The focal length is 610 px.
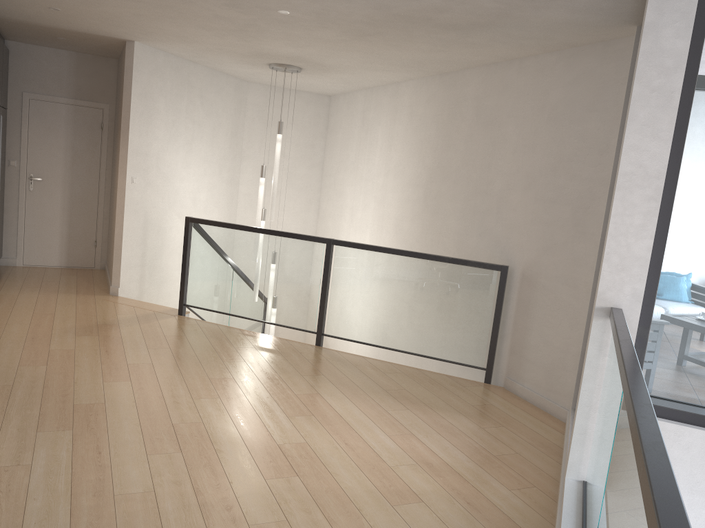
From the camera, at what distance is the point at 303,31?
16.4 feet

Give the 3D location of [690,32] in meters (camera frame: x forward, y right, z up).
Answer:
(2.70, 1.50, 1.03)

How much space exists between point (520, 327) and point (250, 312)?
2.53 metres

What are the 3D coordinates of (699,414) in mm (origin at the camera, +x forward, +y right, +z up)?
(2870, 1632, -710)

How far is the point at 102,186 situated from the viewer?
787 cm

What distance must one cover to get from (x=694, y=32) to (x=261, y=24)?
326 centimetres

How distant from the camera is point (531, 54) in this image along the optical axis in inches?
192

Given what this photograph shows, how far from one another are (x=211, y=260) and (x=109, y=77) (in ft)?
10.9

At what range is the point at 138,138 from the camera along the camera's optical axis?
6.56 m

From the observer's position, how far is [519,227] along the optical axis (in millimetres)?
4973

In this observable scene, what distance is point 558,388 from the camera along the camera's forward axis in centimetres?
449

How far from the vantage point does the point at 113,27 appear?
5738 mm

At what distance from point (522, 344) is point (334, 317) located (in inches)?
66.2

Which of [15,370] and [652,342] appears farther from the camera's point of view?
[15,370]

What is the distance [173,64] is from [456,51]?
3.45m

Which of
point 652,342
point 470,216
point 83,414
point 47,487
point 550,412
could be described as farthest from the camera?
point 470,216

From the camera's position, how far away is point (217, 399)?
161 inches

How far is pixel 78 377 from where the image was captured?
4194 mm

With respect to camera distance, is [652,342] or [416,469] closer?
[652,342]

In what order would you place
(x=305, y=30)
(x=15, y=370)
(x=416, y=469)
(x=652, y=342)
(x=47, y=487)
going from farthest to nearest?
(x=305, y=30), (x=15, y=370), (x=416, y=469), (x=652, y=342), (x=47, y=487)

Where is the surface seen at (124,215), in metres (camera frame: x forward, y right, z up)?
(6.55, -2.45, 0.52)

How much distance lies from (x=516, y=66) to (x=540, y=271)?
5.75ft

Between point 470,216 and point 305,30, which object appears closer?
point 305,30
